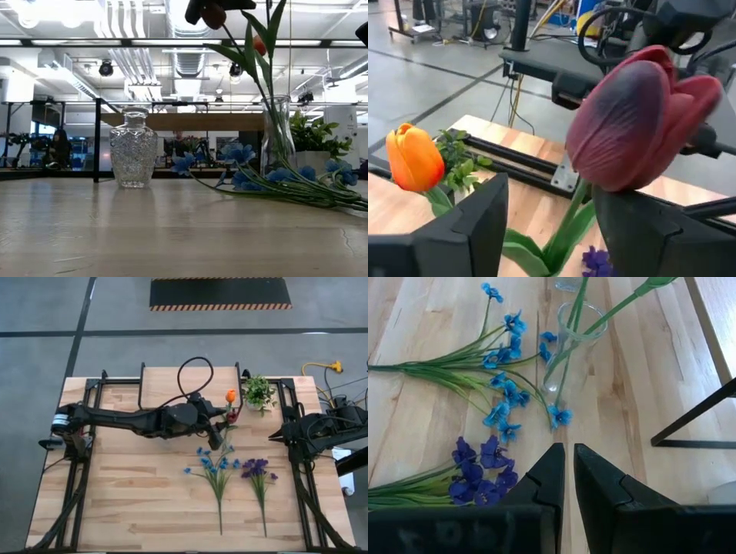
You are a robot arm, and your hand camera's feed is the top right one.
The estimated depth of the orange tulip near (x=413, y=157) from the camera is 0.15 m.
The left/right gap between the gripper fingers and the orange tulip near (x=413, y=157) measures 0.08 m left.
